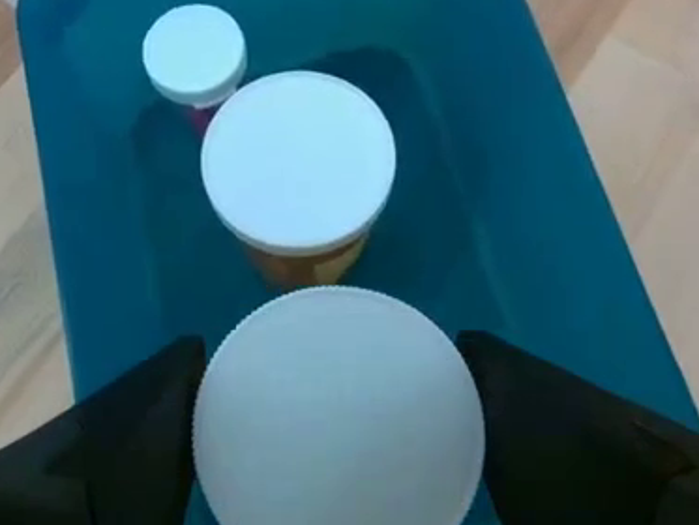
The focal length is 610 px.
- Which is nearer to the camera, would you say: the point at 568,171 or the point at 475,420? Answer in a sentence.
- Of the point at 568,171 and the point at 475,420, the lower depth value goes to the point at 475,420.
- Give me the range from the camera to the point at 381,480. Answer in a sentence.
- The depth at the point at 381,480 is 8.7 centimeters.
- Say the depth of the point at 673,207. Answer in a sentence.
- The estimated depth of the point at 673,207 from the camera is 21.8 centimeters.
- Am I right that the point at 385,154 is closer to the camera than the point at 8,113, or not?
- Yes.
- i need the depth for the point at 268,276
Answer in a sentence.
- The point at 268,276 has a depth from the camera of 18.0 centimeters.
